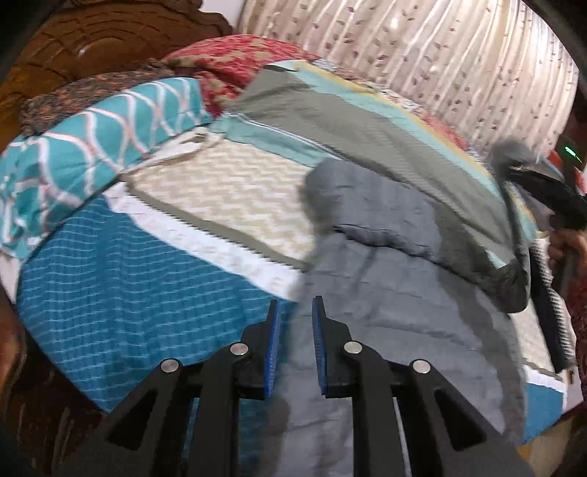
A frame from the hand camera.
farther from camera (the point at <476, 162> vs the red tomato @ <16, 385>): No red tomato in view.
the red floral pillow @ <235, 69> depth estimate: 48 cm.
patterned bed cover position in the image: <120, 305>
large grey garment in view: Yes.
